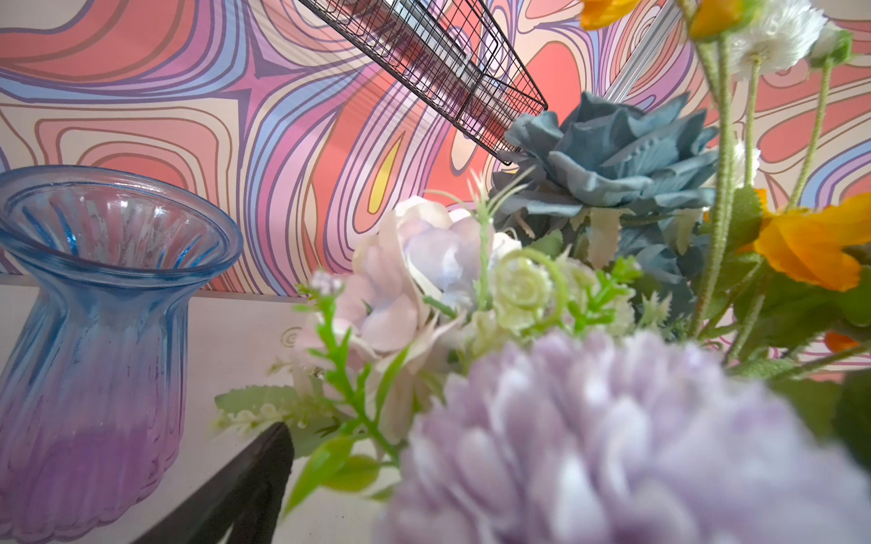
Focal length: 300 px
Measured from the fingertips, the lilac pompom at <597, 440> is 59 millimetres away.
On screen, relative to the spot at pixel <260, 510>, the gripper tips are higher.
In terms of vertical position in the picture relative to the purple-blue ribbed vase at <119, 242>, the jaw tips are further down.
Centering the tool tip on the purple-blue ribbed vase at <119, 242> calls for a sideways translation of 199 millimetres to the left.
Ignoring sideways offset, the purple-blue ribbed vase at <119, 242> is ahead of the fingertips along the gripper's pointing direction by 119 millimetres.
